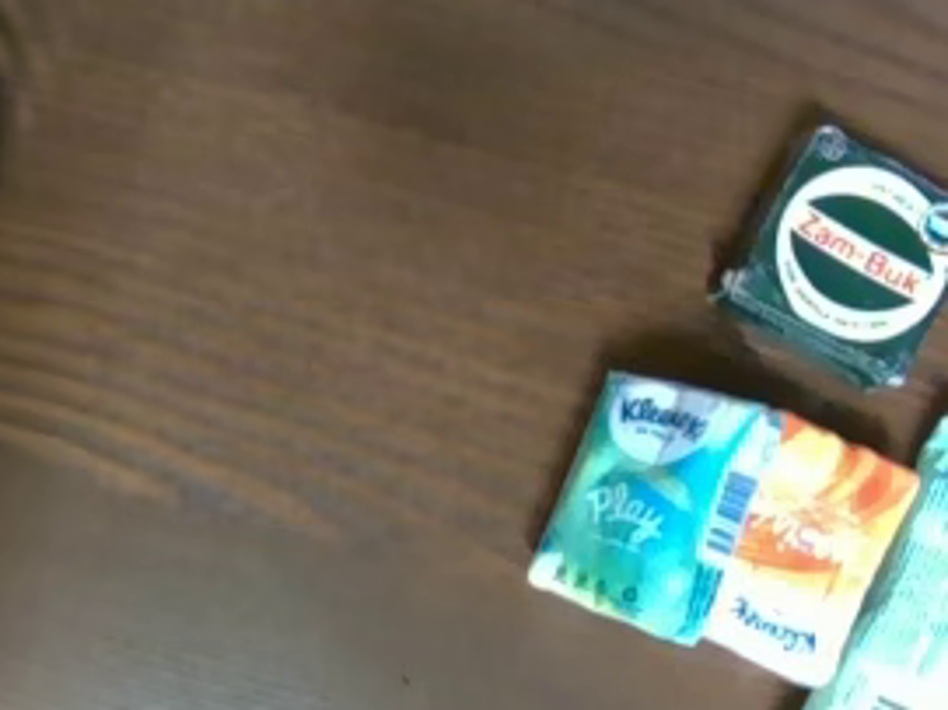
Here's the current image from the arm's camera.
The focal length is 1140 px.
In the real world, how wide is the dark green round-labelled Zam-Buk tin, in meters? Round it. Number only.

0.06

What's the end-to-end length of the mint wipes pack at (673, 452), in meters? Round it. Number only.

0.07

